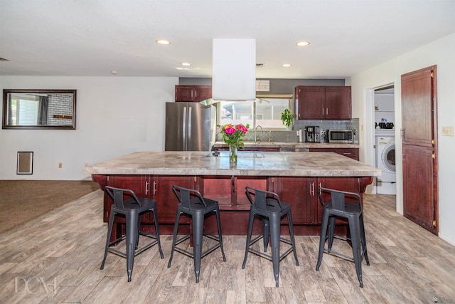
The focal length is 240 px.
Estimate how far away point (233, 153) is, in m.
2.584
